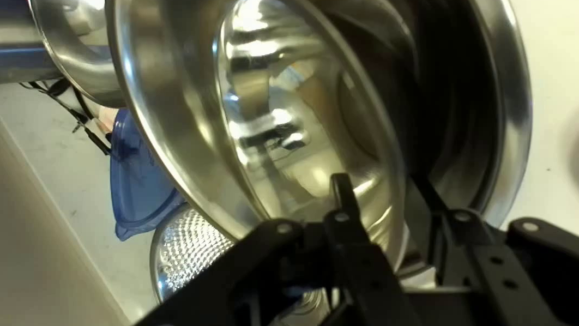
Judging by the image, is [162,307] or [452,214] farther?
[452,214]

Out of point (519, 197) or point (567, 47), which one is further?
point (519, 197)

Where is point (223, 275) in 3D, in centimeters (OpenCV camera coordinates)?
(-1.6, 2.8, 9.9)

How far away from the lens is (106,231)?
0.49 metres

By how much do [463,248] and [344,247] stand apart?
32 mm

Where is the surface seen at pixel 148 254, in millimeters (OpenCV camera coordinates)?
(-174, 114, 504)

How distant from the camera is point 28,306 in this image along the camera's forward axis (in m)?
0.43

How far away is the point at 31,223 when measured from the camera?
0.47 metres

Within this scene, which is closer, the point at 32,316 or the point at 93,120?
the point at 32,316

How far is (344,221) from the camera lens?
12.3 centimetres

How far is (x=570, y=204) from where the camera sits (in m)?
0.28

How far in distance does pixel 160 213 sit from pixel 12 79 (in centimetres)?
23.7

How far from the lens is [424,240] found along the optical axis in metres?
0.14

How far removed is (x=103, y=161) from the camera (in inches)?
20.59

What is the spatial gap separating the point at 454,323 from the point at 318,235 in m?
0.05

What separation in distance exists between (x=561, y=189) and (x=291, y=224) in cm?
25.6

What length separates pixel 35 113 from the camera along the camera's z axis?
1.679 feet
